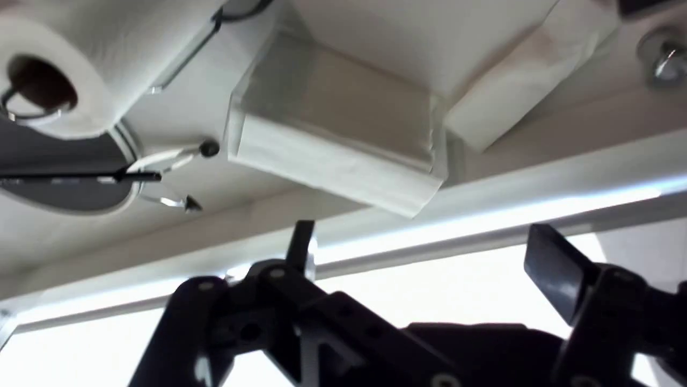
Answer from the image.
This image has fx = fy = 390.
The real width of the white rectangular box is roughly 0.260 m.
